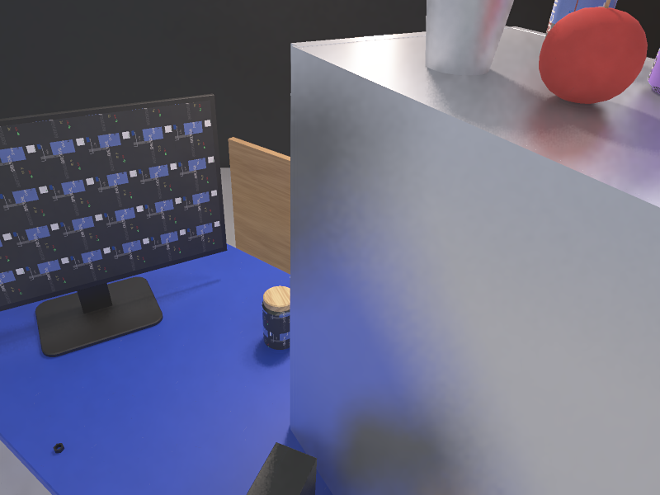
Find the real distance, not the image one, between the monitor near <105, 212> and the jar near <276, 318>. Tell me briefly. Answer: Roughly 0.366 meters.
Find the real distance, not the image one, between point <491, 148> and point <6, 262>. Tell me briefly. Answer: Roughly 0.863 meters.
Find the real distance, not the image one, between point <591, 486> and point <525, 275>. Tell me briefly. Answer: Roughly 0.140 meters.
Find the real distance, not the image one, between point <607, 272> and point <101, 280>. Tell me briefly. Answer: Roughly 0.922 meters.
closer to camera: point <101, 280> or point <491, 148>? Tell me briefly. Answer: Closer: point <491, 148>
